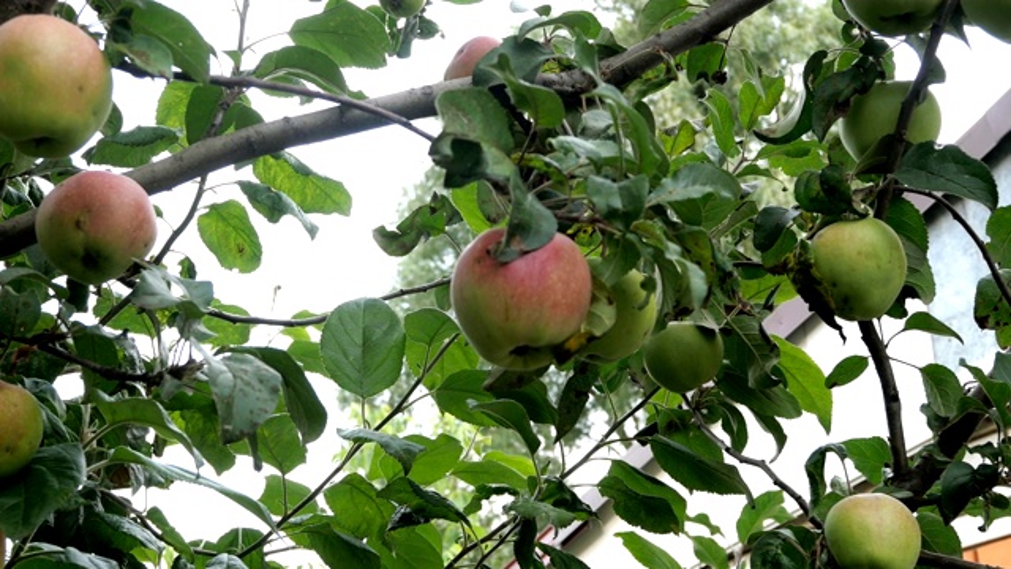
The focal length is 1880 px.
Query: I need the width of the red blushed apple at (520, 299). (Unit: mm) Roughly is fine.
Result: 66 mm
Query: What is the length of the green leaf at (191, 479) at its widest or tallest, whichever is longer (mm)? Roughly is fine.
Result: 98 mm
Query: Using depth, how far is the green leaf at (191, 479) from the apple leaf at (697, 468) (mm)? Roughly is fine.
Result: 308 mm
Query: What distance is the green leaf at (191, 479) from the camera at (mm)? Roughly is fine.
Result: 1065 mm
